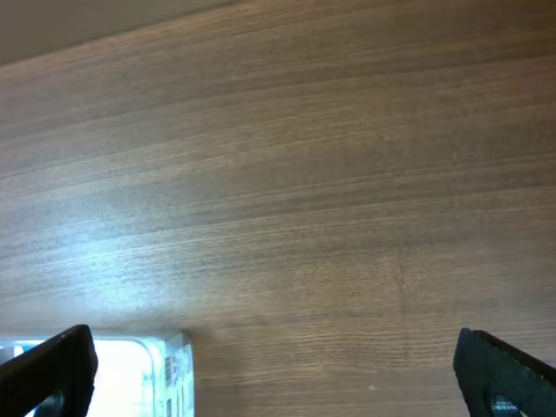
Q: Find the depth of the container at 138,371. Give it in cm. No need to be exact. Leave out the unit.
A: 32
Q: Order point 28,260 and point 233,342 by distance to the camera: which is closest?
A: point 233,342
Q: Determine the distance from the container at 138,371 to point 258,300. Give it in cm. No need to be exact. Leave out the unit.
A: 12
Q: Point 71,107 or point 261,218: which one is nearer the camera?
A: point 261,218
